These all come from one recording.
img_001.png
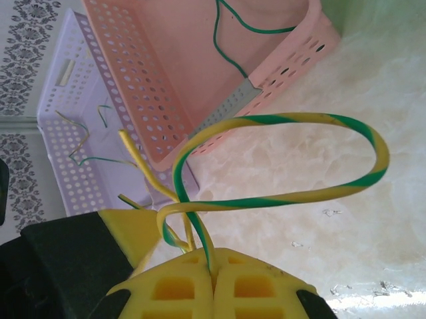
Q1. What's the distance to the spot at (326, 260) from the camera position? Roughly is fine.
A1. 10 in

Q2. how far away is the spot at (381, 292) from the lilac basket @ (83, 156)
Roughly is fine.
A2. 21 in

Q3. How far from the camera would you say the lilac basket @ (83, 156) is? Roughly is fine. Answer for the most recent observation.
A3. 21 in

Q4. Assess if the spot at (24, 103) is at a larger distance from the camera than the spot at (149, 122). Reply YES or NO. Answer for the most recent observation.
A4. YES

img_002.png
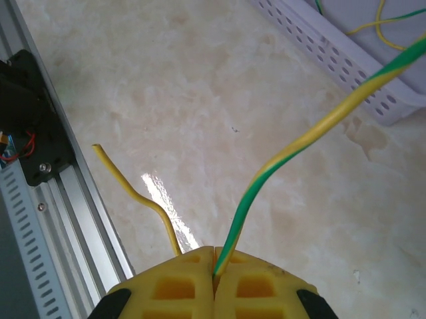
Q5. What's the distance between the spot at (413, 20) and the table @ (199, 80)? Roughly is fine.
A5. 9 in

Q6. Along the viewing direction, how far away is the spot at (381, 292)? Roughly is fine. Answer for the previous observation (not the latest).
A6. 9 in

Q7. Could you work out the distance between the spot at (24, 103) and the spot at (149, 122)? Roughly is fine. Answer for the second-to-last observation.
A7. 25 in

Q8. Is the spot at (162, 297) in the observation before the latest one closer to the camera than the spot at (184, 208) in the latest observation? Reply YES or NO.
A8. YES

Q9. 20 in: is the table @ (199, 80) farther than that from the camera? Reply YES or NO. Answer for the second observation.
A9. NO

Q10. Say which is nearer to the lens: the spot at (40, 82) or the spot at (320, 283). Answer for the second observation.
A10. The spot at (320, 283)

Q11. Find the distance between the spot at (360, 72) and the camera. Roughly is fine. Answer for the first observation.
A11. 8 in

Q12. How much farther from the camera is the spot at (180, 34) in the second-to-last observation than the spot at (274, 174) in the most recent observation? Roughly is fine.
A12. 3 in

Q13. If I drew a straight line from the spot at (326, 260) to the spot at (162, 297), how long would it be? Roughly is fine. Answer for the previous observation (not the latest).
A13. 9 in

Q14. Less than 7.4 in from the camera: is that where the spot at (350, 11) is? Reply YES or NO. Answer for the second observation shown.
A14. NO

